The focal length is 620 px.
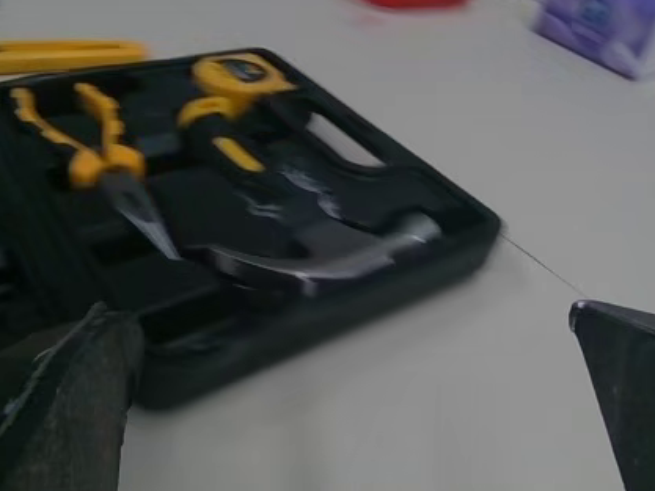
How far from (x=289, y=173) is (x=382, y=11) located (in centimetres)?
36.3

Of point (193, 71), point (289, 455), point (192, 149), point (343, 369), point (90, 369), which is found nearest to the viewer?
point (90, 369)

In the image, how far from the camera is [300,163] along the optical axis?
12.62 inches

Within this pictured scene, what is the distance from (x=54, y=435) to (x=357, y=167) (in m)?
0.27

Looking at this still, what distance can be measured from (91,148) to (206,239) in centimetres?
9.4

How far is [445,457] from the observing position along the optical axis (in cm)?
22.3

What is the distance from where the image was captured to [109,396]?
0.08 meters

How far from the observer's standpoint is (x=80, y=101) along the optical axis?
352 mm

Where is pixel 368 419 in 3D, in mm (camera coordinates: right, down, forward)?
(15, 66, 232)

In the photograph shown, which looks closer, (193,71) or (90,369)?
(90,369)

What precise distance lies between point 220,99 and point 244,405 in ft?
0.64

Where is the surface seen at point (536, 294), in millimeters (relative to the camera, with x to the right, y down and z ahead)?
(102, 24, 303)

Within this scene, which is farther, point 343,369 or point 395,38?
point 395,38

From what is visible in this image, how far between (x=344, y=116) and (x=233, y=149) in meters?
0.08

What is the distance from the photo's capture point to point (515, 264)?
320mm

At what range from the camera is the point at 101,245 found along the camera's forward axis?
0.26 meters

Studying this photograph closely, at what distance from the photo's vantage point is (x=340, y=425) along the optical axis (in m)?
0.23

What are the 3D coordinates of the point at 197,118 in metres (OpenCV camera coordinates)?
(-0.072, -0.069, 0.338)

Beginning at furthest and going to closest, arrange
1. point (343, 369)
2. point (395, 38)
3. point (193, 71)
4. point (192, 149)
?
1. point (395, 38)
2. point (193, 71)
3. point (192, 149)
4. point (343, 369)

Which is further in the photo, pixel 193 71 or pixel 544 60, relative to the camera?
pixel 544 60

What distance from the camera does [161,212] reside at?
278 millimetres

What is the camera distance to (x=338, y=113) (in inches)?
14.35

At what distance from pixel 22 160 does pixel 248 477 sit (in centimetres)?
18.6
